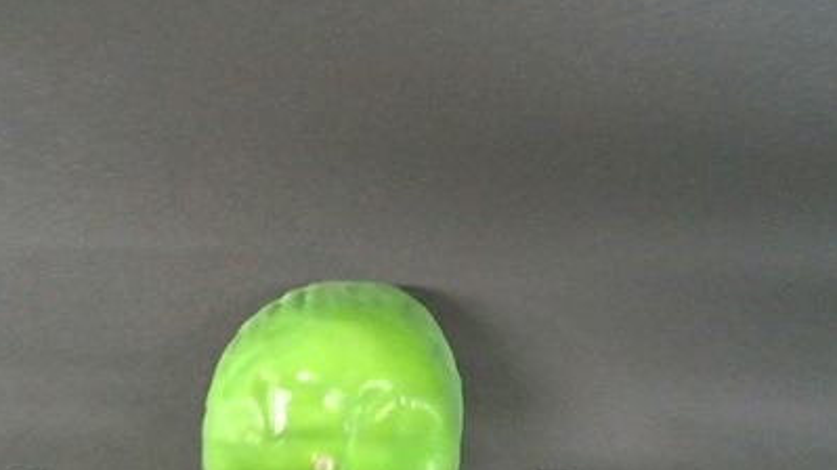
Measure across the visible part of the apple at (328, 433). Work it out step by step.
True size ≈ 6.1 cm
Edges: (202, 433), (462, 433)
Size in pixels = 462 − 202 = 260 px
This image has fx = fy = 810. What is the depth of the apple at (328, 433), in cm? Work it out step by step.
Distance = focal length × true size ÷ size in pixels = 810 × 6.1 ÷ 260 = 19.0 cm
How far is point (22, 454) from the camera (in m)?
0.249
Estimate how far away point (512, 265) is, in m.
0.238
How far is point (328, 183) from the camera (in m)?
0.240
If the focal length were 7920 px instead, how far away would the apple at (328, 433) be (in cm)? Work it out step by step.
Distance = focal length × true size ÷ size in pixels = 7920 × 6.1 ÷ 260 = 185.8 cm
